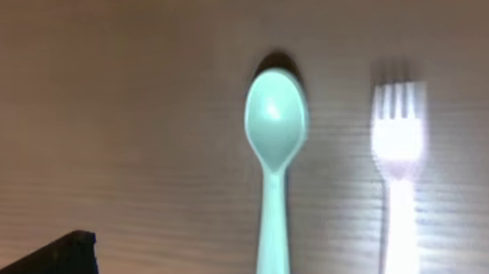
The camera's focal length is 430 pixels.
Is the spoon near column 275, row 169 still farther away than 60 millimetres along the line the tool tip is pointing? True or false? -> true
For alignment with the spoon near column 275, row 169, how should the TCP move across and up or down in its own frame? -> left by 7 millimetres, down by 64 millimetres
